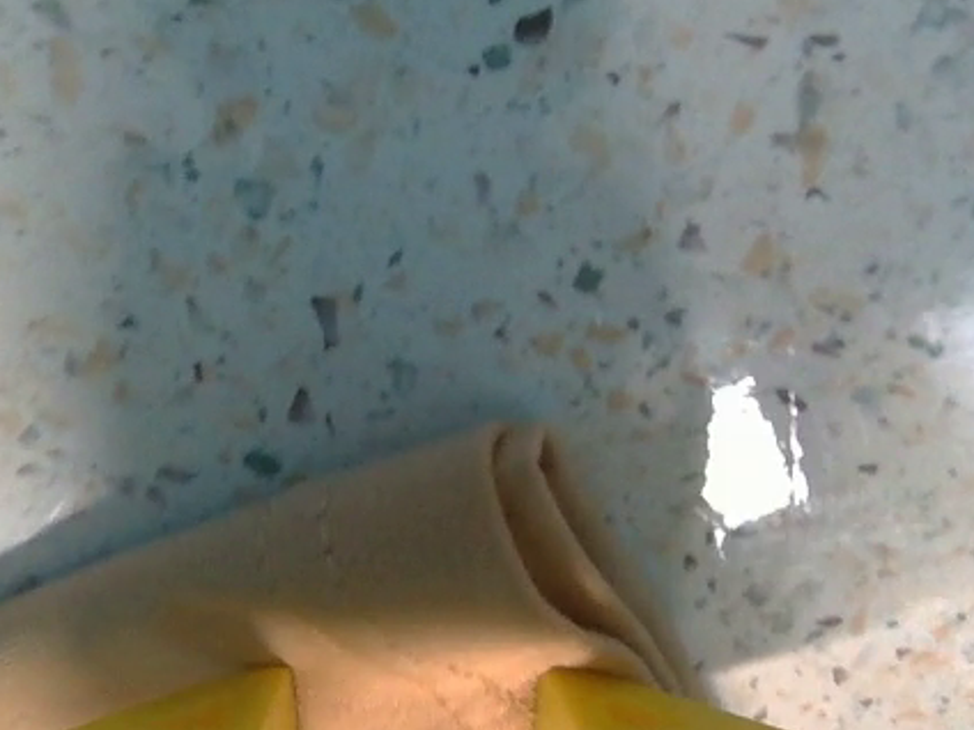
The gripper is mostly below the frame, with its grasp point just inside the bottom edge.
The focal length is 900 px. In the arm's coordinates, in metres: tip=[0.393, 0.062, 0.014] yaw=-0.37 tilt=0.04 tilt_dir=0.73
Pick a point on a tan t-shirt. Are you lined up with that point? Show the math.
Tan t-shirt: pixel (400, 575)
Going straight down, the gripper lands at: (416, 710)
Gap right in the image ≈ -0.002 m
Gap up in the image ≈ 0.021 m
Image right, in the arm's axes = (cos(yaw), sin(yaw)) = (cos(-0.37), sin(-0.37)) = (0.932, -0.362)
Image up, in the arm's axes = (-sin(yaw), cos(yaw)) = (0.362, 0.932)
Move = gap right × image right + gap up × image up = -0.002 × (0.932, -0.362) + 0.021 × (0.362, 0.932) = (0.006, 0.020) m
Goal = tip + move = (0.393, 0.062) + (0.006, 0.020) = (0.399, 0.082) m
Distance to move = √(0.006² + 0.020²) = 0.021 m
Lined up (within 0.02 m)? 0.021 ≥ 0.02, so no
